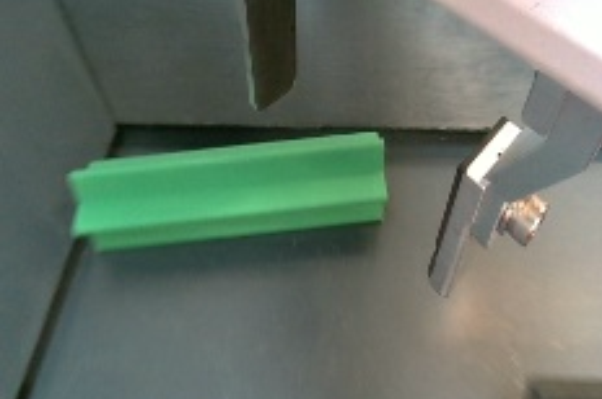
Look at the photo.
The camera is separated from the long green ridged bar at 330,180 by 19.7 centimeters.
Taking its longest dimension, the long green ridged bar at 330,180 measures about 14.8 centimeters.
